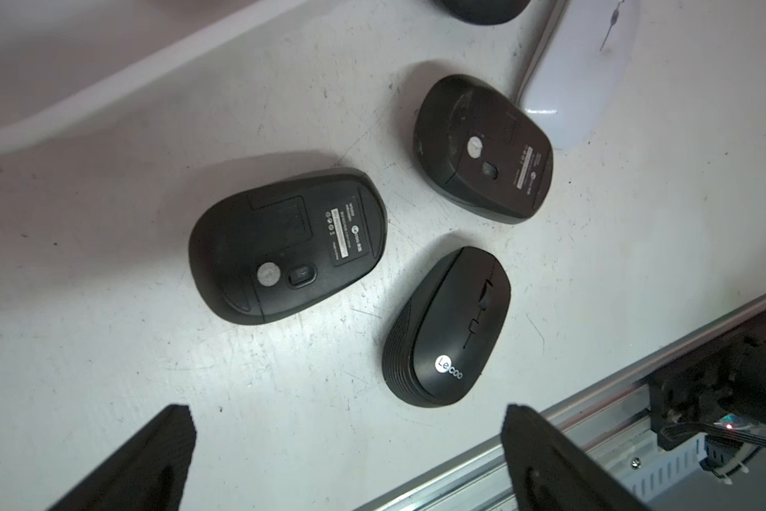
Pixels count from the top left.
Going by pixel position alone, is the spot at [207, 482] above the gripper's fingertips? No
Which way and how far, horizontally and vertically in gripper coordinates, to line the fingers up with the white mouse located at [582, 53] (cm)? Right: 14.1 cm; up: 8.6 cm
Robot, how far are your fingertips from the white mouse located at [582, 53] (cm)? 23.2 cm
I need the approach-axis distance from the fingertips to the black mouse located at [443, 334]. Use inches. 3.2 in
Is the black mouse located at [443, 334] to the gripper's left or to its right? Right
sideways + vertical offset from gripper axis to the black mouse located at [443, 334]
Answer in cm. Right: 5.4 cm; down: 4.4 cm
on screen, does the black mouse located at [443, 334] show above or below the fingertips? Above
